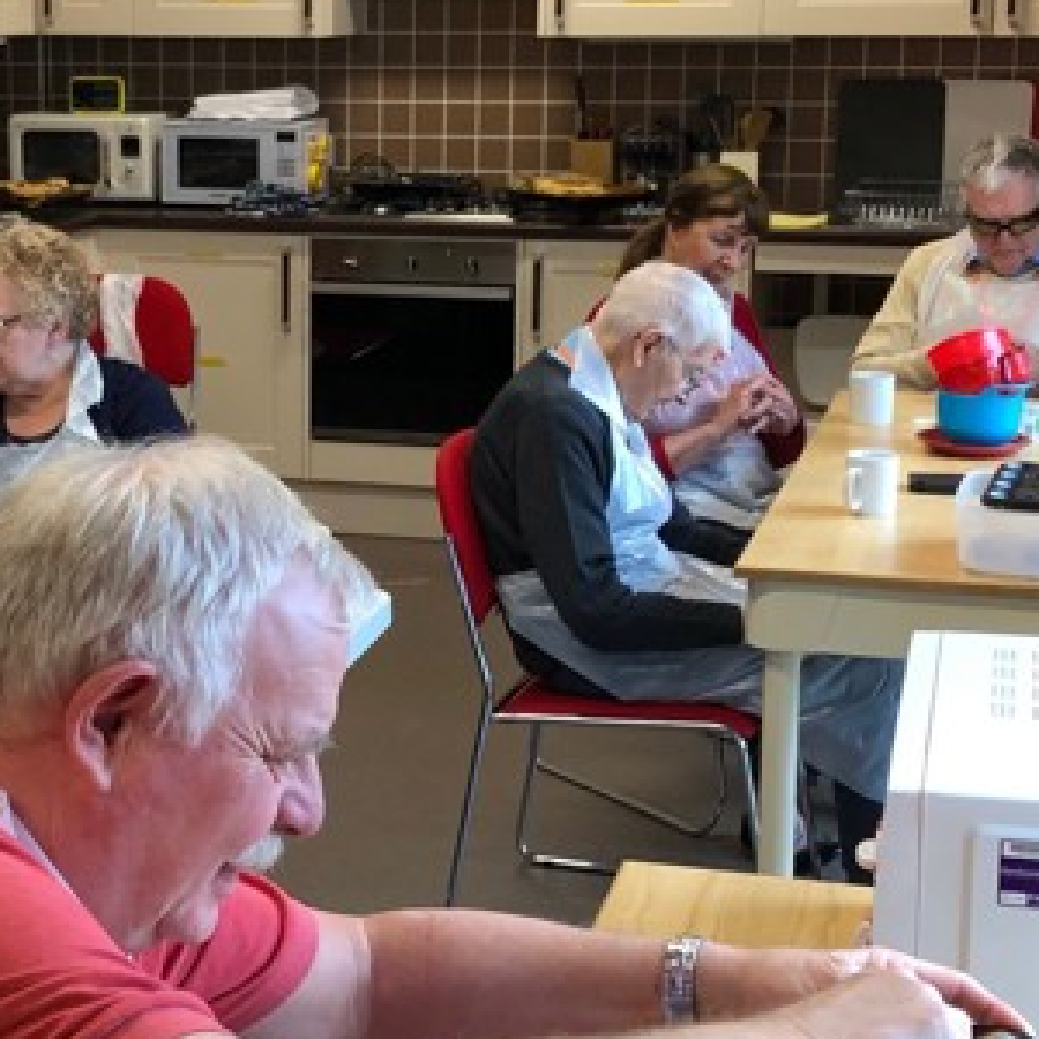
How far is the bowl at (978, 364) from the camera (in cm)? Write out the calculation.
Opposite edges: (929, 366), (1028, 354)
True size ≈ 17.5 cm
Apparent size = √((1028 − 929)² + (366 − 354)²) = 100 px
Focal length ≈ 2370 px
Distance = focal length × true size / apparent size = 2370 × 17.5 / 100 = 414.8 cm
